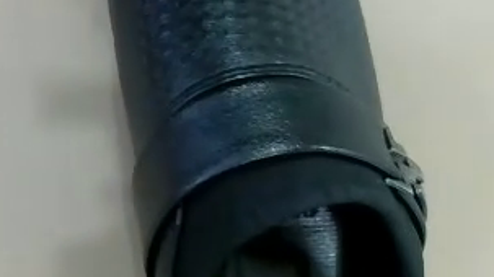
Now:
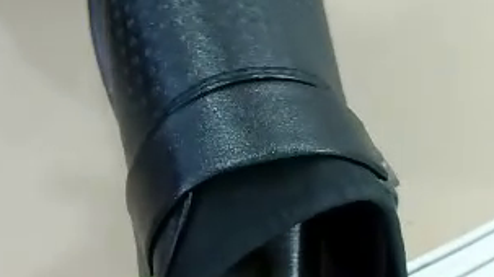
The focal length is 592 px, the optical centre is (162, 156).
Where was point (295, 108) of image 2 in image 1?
moved
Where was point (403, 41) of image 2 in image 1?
[445, 94]
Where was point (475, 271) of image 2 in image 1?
out of view
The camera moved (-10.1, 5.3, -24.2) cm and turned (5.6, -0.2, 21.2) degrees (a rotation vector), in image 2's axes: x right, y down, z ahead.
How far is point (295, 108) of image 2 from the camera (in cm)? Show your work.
Match in image 1: it moved, so can't triangulate
Depth ≈ 13.3 cm
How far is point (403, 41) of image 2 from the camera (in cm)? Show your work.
Match in image 1: (445, 94)
Lens distortion: too large to triangulate
Depth ≈ 46.8 cm
